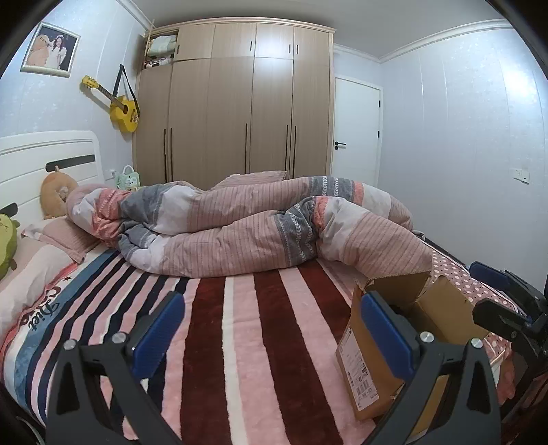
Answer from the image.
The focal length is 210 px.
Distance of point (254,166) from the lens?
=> 2.1 m
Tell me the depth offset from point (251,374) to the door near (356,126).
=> 2.2 m
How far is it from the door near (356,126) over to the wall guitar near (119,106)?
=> 2.9 m
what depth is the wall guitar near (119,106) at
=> 1.3 m
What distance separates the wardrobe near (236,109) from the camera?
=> 1.8 m
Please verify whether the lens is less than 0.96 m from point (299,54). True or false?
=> False
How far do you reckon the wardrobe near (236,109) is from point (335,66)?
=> 1.6 m
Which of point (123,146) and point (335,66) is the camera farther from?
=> Point (335,66)
